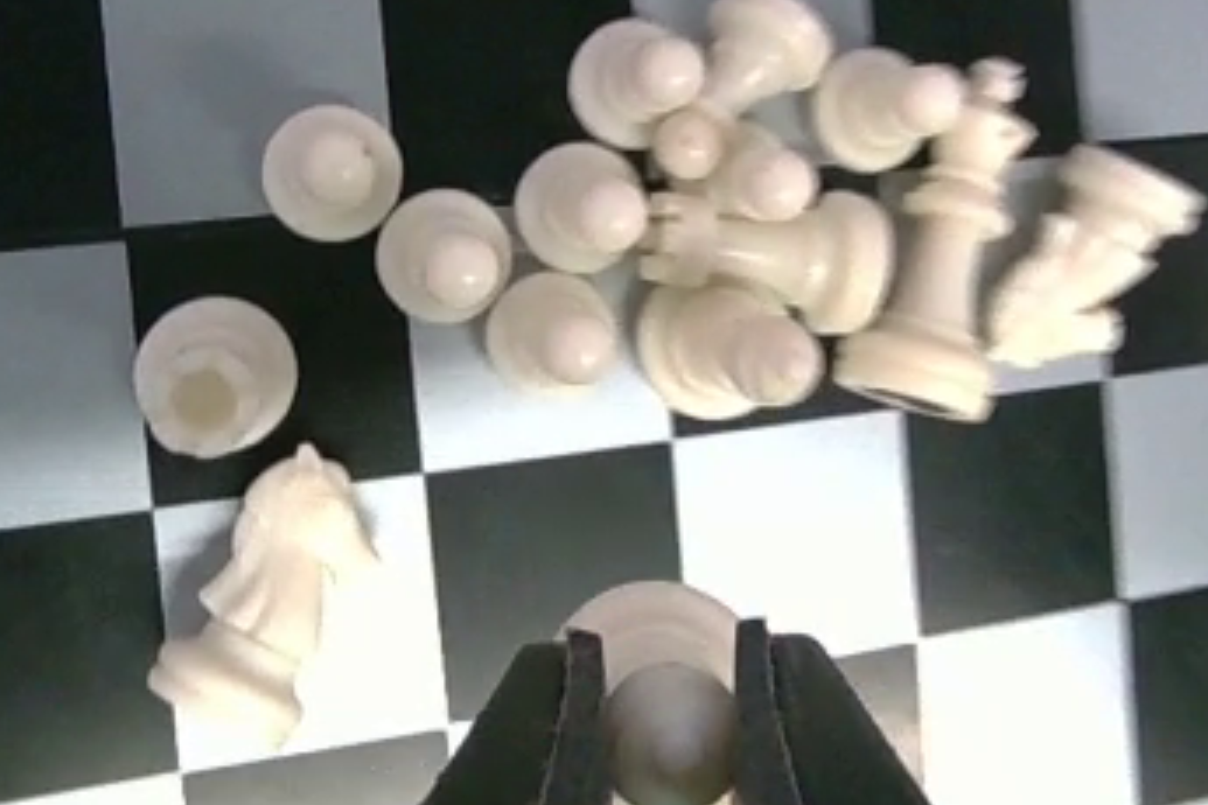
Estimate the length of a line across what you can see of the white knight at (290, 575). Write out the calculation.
True size ≈ 3.1 cm
Edges: (207, 729), (346, 474)
Size in the image = √((346 − 207)² + (729 − 474)²) = 290 px
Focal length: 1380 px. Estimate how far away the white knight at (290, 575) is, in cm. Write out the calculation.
Distance from the camera = focal length × true size ÷ size in the image = 1380 × 3.1 ÷ 290 = 14.8 cm
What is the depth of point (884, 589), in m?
0.183
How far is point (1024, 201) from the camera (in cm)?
18.8
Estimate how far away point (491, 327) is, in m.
0.165
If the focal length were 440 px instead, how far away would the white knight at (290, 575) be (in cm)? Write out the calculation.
Distance from the camera = focal length × true size ÷ size in the image = 440 × 3.1 ÷ 290 = 4.7 cm
